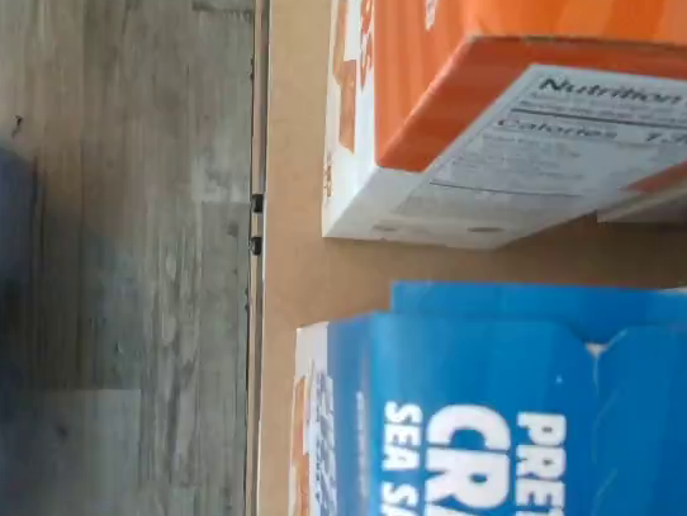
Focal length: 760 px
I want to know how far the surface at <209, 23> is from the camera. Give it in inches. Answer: Roughly 41.2 in.
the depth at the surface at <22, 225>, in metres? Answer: I'd say 0.986 m.
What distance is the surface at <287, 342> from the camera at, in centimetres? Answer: Its depth is about 30.6 cm.
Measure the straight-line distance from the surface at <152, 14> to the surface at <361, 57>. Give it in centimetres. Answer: My estimate is 91.1 cm.
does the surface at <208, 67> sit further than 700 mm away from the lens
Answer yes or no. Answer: yes
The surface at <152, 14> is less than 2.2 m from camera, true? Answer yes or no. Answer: yes
